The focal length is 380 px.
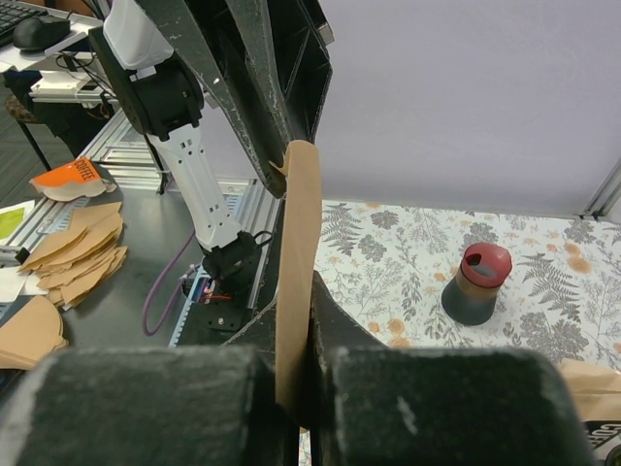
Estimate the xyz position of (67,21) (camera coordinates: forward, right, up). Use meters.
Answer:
(0.654, -0.420, 0.369)

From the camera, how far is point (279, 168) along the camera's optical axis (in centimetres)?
16.0

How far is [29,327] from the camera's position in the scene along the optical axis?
2.140 feet

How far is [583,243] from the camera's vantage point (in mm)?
776

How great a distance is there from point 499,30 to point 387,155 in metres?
0.306

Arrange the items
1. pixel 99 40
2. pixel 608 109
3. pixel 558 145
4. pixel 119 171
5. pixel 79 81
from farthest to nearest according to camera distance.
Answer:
1. pixel 79 81
2. pixel 119 171
3. pixel 558 145
4. pixel 608 109
5. pixel 99 40

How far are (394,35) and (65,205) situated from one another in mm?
827

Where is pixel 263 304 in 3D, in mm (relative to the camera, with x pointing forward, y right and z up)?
(708, -84, -130)

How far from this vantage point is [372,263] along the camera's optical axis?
76.2cm

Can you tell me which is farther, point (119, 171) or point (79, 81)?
point (79, 81)

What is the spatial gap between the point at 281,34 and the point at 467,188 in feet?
2.617

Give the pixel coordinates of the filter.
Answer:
[296, 244]

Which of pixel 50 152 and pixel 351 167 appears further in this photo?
pixel 50 152

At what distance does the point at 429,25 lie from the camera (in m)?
0.639

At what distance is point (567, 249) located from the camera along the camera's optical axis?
0.764 meters

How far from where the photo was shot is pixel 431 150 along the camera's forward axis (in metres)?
0.818

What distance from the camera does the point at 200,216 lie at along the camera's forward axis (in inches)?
22.37

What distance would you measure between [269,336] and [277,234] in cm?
74.0
